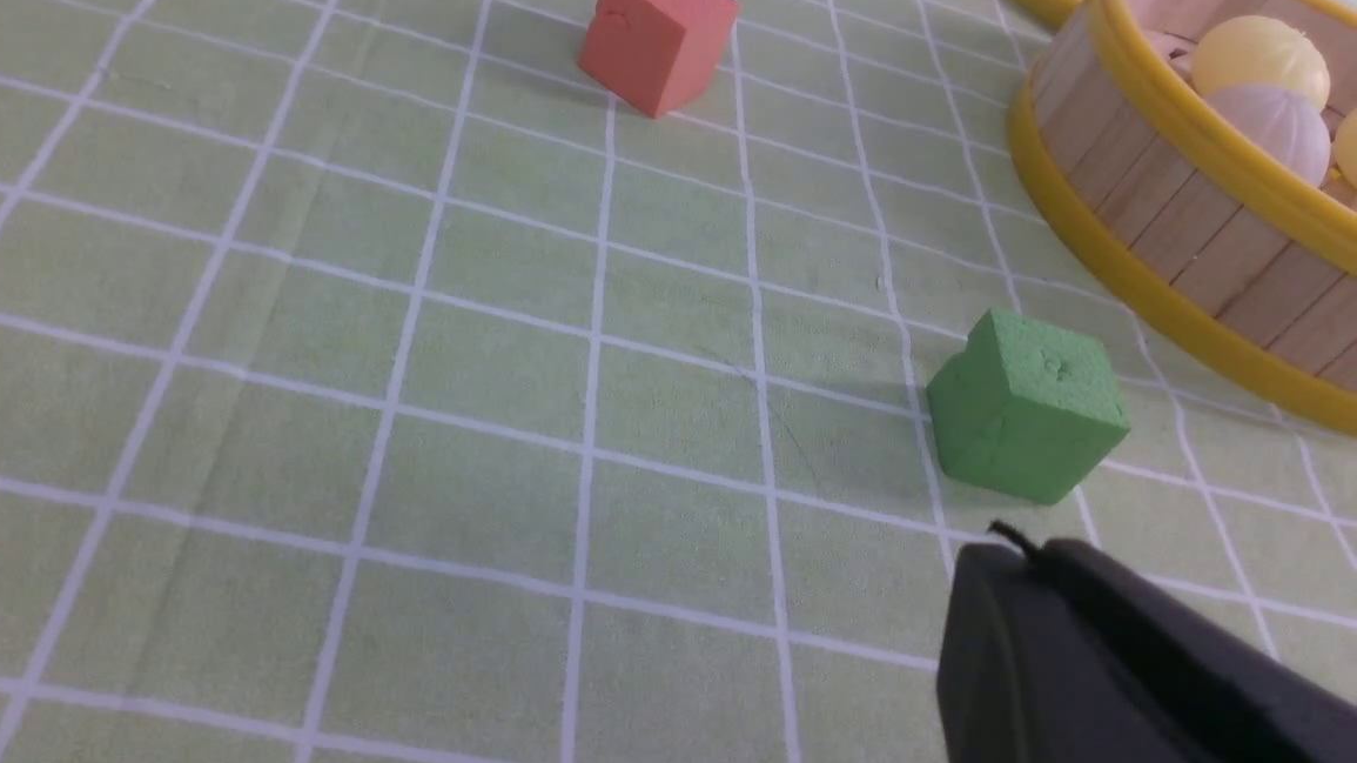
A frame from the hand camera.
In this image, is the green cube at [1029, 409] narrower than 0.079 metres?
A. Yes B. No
A. Yes
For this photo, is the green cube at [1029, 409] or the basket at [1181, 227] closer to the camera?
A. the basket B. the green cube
B. the green cube
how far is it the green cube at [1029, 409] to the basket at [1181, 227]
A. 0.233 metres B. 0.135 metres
B. 0.135 metres
